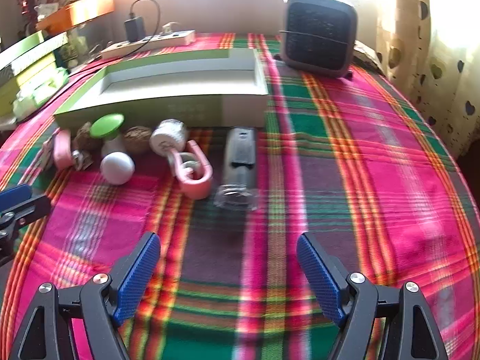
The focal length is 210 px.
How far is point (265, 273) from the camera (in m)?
0.111
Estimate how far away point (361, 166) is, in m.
0.160
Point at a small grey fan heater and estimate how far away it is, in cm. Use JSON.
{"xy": [318, 36], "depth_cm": 23.1}
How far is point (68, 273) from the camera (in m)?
0.106
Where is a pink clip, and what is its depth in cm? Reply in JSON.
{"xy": [196, 188], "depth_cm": 13.5}
